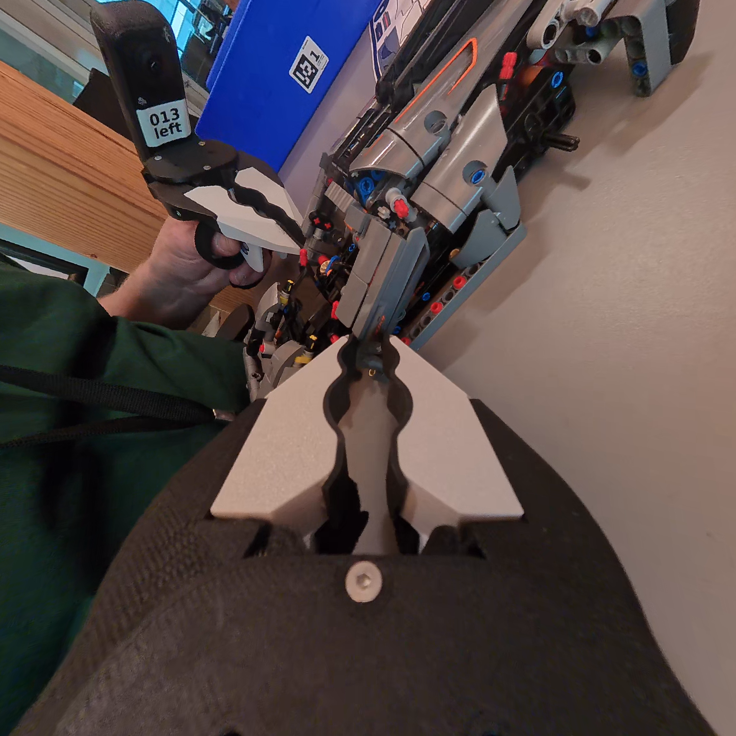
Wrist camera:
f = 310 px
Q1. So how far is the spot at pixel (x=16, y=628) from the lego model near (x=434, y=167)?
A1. 26.2 cm

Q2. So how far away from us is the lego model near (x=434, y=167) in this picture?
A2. 11.9 cm

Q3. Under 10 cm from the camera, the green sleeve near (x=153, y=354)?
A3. no

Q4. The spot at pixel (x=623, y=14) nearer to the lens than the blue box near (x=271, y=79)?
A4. yes

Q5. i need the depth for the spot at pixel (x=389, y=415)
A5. 16.9 cm

